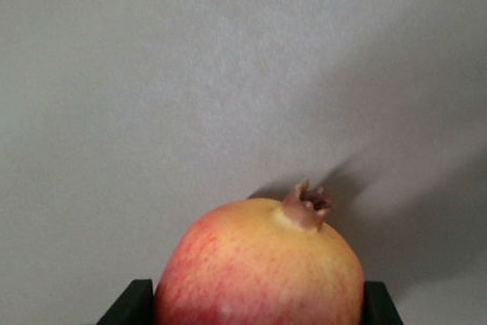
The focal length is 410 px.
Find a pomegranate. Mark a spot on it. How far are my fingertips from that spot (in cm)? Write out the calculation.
Where the fingertips would meet: at (261, 295), depth ≈ 16.4 cm
Pomegranate: at (258, 303), depth ≈ 12.4 cm
Forward = object depth - fingertip depth = 12.4 - 16.4 = -4.0 cm
Right of the fingertips ≈ 0.2 cm
Down from the fingertips ≈ -1.2 cm
Distance = √(forward² + right² + down²) = √((-4.0)² + 0.2² + (-1.2)²) = 4.2 cm
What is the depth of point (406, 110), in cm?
16.4
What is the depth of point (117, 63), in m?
0.19
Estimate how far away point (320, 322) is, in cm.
12.6
